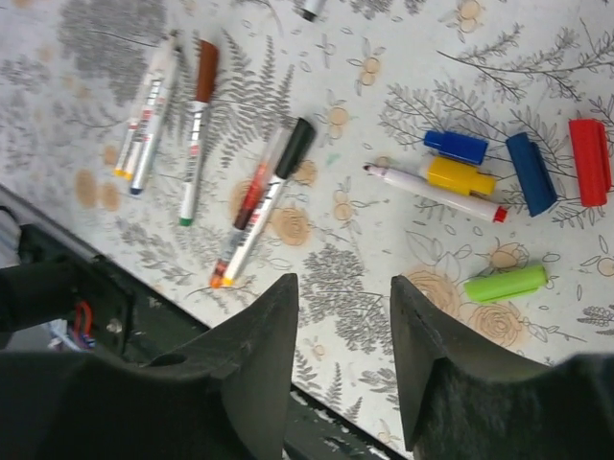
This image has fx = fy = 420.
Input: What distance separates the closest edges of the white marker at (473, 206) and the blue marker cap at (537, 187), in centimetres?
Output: around 1.2 cm
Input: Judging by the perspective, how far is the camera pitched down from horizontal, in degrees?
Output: around 55 degrees
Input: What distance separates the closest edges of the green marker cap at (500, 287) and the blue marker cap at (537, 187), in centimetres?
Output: around 2.6 cm
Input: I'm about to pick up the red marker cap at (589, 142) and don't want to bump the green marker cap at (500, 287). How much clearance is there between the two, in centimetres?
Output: around 3.7 cm
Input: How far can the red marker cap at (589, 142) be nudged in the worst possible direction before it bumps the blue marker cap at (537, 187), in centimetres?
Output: around 1.1 cm
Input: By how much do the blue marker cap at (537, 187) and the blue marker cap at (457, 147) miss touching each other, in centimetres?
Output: around 1.0 cm
